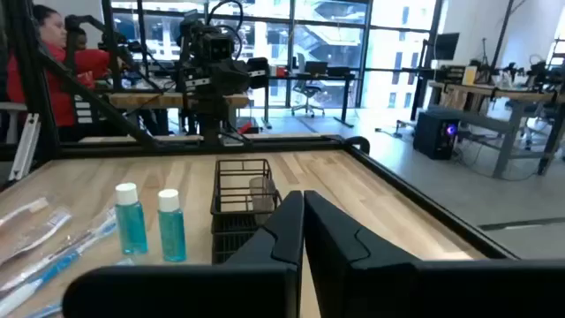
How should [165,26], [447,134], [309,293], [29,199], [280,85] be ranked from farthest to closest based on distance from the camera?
[280,85] > [165,26] > [447,134] > [29,199] > [309,293]

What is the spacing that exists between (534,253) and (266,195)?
2.128 m

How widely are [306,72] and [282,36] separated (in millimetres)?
755

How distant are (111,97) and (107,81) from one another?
0.287 m

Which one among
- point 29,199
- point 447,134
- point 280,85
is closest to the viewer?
point 29,199

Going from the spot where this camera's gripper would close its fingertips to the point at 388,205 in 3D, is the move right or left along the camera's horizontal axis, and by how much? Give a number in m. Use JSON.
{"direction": "right", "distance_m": 0.183}

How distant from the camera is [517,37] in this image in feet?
10.828

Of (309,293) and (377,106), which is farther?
(377,106)

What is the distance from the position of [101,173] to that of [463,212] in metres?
2.347

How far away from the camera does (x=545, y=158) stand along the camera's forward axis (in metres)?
2.838

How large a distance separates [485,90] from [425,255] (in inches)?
124.33

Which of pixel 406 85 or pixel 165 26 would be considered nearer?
pixel 165 26

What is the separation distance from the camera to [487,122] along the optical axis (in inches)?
110.91

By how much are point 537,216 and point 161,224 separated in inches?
107.90

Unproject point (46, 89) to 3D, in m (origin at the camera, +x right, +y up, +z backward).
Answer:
(-0.505, 0.143, -0.614)

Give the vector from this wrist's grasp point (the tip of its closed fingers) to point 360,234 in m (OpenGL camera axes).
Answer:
(0.009, -0.001, 0.038)

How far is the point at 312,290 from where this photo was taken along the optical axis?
323 mm

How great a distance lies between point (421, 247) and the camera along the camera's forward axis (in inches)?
15.86

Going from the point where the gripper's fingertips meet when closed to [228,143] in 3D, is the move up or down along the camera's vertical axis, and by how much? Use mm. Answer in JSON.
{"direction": "up", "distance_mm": 52}

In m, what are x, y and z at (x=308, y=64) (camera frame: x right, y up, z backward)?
(0.395, 1.304, -4.072)

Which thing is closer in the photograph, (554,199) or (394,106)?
(554,199)

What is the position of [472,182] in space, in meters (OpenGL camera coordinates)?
(1.775, -0.241, -2.637)

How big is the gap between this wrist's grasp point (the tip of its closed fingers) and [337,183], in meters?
0.497

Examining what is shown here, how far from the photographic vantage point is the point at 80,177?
22.42 inches

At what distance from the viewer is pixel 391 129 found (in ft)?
13.497

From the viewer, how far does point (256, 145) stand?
761 mm

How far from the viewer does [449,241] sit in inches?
16.47
